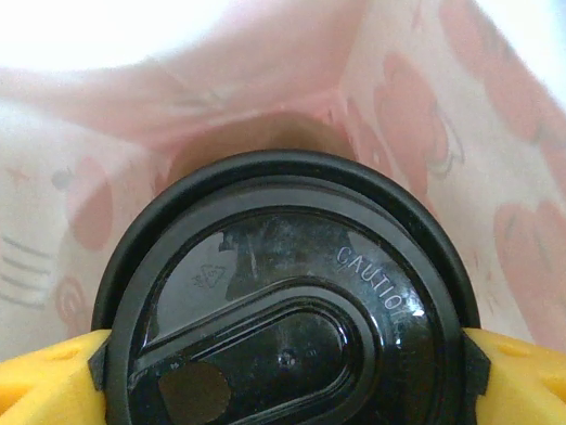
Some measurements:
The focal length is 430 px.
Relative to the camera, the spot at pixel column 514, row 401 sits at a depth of 69 millimeters.
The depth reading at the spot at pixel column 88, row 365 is 77 millimeters.
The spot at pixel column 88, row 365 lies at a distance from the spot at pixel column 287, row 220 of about 46 millimeters.
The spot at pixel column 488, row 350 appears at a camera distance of 80 millimeters.
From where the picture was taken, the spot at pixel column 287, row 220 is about 89 millimeters away.
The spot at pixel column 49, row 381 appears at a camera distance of 71 millimeters.
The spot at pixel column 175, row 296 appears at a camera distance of 87 millimeters.
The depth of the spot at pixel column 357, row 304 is 88 millimeters.
